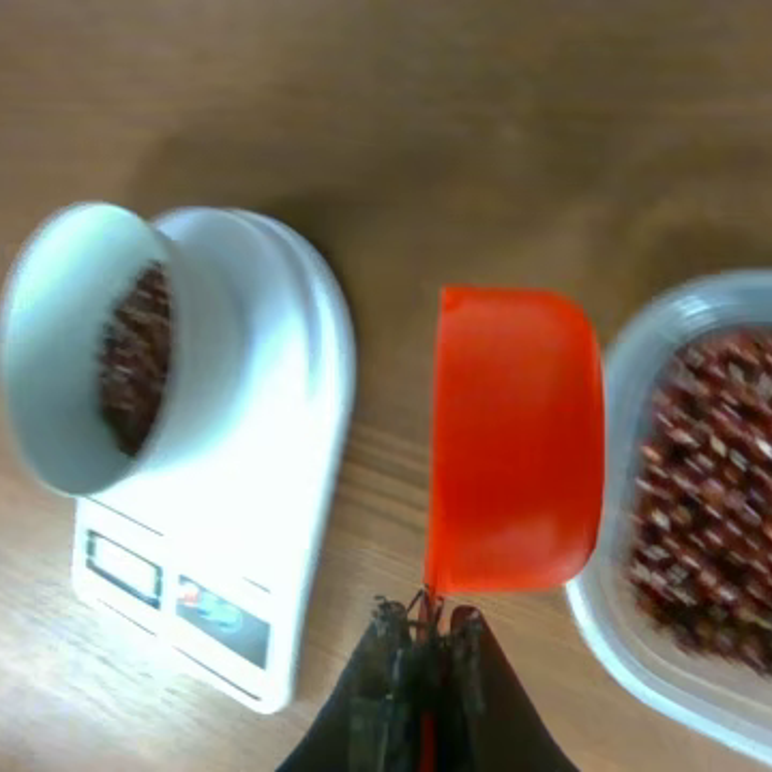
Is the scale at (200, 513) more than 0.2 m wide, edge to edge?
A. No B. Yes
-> A. No
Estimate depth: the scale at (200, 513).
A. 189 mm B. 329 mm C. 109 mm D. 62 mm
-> B. 329 mm
